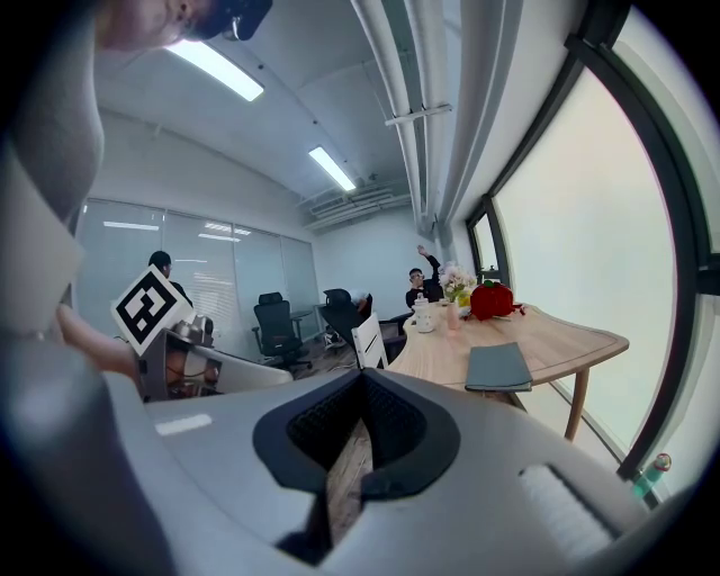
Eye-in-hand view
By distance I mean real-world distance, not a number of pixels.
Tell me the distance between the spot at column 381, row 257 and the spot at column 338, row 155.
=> Approx. 220.1 centimeters.
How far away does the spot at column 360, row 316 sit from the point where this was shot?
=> Approx. 152.2 centimeters.
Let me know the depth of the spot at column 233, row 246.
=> Approx. 226.6 centimeters.
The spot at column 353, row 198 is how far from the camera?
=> Approx. 347.5 centimeters.
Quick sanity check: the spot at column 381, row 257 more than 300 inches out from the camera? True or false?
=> False.
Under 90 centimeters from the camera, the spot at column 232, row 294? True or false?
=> False.
